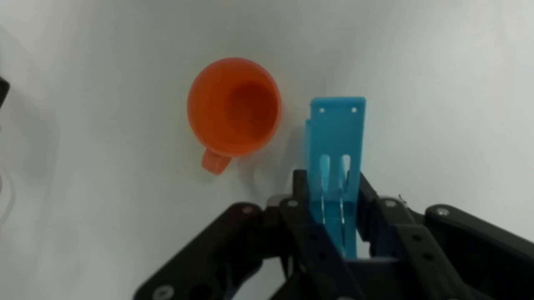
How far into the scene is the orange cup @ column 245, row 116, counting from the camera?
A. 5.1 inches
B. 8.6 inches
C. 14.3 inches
B
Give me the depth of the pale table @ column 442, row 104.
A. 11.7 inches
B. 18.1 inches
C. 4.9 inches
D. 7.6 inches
D
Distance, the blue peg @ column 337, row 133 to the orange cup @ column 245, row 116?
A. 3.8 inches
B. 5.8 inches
A
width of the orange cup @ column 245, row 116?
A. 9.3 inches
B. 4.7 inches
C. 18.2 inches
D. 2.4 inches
D
